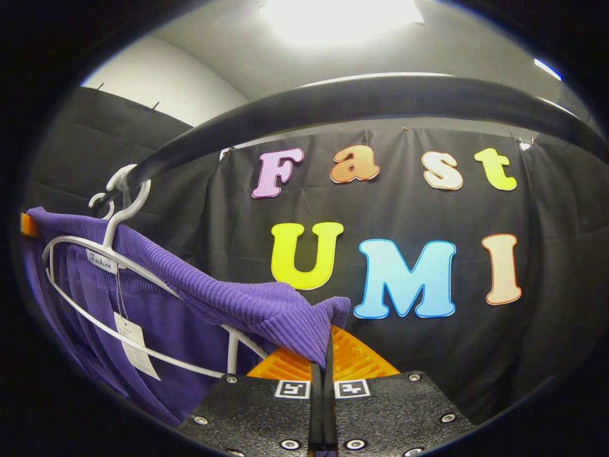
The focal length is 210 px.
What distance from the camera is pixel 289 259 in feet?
2.622

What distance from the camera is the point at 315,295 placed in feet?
2.240

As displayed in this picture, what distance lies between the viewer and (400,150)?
806 mm

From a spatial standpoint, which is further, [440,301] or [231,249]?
[231,249]

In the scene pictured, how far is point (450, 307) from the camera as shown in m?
0.470

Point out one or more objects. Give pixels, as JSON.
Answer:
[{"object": "white hanger", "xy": [110, 232]}]

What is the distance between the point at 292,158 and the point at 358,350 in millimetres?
1075

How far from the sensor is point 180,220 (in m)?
1.129

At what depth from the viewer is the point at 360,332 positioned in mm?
547

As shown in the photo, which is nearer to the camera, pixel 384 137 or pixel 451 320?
pixel 451 320

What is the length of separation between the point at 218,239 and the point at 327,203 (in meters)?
0.627

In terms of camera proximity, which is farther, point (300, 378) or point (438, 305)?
point (438, 305)

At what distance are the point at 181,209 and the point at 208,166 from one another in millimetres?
402

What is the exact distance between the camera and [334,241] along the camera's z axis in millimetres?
749

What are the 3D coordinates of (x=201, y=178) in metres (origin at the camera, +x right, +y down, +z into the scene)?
(-0.722, -0.396, 1.242)

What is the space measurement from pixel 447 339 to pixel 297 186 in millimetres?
943

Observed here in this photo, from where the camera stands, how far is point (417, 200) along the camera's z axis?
2.220 feet

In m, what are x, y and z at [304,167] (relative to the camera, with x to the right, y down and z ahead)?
(-0.006, -0.348, 0.987)
